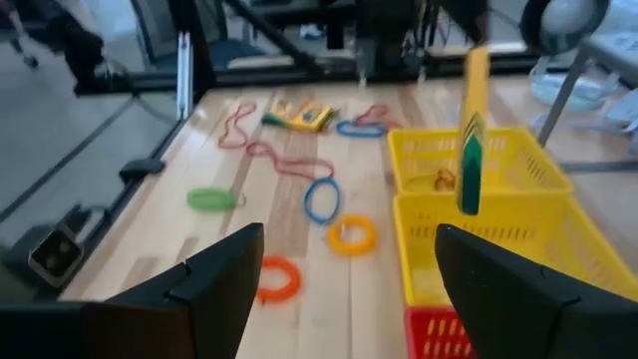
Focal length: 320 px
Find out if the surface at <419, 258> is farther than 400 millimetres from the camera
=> no
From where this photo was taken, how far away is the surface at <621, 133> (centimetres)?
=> 43.2
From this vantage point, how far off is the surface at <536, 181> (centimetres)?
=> 32.4
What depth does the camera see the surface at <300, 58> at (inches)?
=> 23.6
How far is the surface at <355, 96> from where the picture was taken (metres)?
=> 0.581
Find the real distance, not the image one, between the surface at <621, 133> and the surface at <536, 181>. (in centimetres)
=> 22.5
